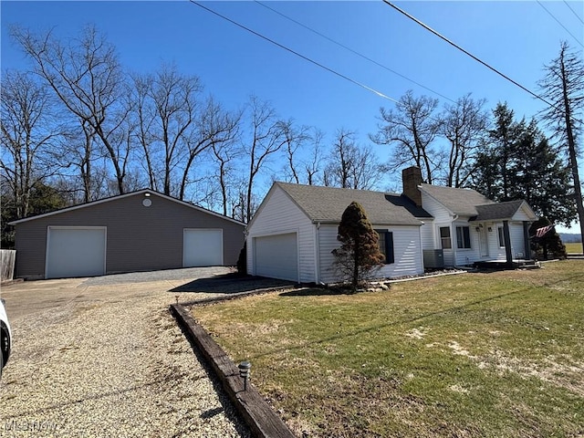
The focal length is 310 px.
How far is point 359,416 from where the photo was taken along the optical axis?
281 cm

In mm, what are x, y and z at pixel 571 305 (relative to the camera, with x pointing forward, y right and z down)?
(6949, 6187, 1908)

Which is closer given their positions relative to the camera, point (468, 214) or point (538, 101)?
point (538, 101)

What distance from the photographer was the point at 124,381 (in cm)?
374

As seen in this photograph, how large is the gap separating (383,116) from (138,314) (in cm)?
3176

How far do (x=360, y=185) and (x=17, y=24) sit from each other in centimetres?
3140

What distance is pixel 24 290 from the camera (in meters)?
12.3

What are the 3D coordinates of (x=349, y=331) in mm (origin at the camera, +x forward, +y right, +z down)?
(5422, 1000, 1945)

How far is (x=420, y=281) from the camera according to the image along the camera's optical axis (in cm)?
1206

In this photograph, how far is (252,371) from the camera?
380 cm

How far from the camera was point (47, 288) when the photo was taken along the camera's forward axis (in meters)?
12.6

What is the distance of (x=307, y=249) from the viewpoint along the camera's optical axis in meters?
11.6

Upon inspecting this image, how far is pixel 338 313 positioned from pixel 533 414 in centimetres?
426

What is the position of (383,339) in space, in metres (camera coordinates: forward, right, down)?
(4.90, 1.43, 1.89)

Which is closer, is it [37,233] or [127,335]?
[127,335]

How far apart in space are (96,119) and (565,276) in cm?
3225

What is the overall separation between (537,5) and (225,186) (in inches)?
1119

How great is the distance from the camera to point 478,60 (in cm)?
712

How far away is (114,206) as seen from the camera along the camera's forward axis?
18.1 meters

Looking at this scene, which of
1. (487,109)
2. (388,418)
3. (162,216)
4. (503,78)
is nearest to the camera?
(388,418)

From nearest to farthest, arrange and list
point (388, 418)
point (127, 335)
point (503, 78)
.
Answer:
point (388, 418) < point (127, 335) < point (503, 78)

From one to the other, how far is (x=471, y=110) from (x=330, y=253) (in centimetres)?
2785

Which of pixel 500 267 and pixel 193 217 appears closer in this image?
pixel 500 267
